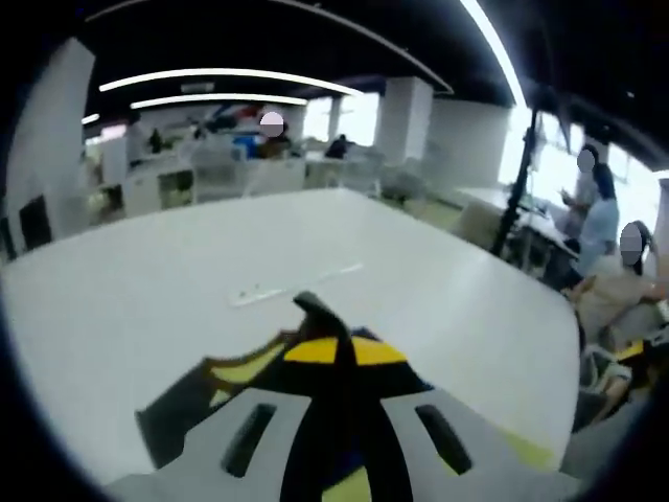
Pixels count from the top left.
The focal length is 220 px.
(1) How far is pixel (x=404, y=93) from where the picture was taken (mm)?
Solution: ~3437 millimeters.
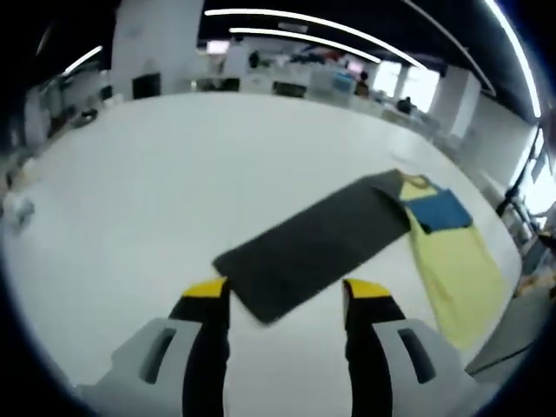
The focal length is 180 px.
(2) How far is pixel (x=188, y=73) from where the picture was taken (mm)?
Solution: ~1669 millimeters.
